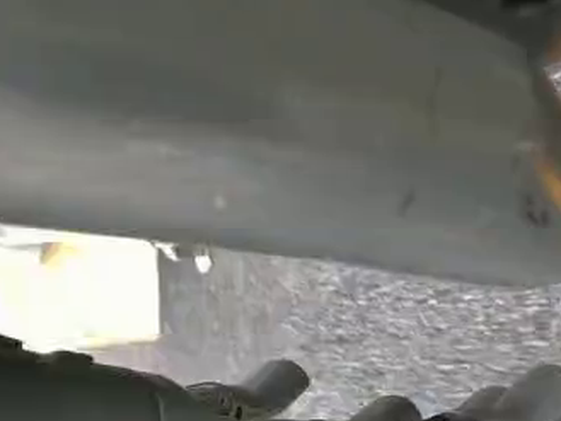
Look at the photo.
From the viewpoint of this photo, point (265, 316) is 130.0 cm away.
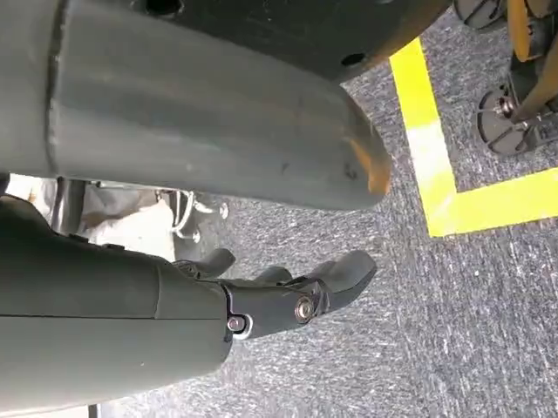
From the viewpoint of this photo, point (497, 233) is 66.1 cm away.
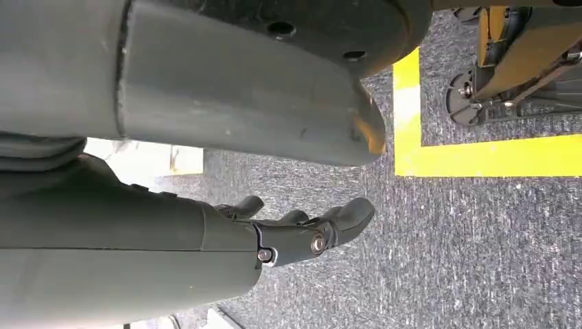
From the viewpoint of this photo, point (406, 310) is 75.1 cm away.
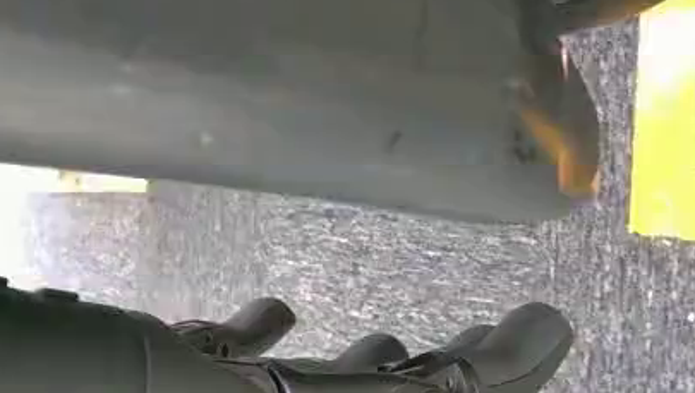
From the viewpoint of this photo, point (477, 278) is 92.2 cm away.
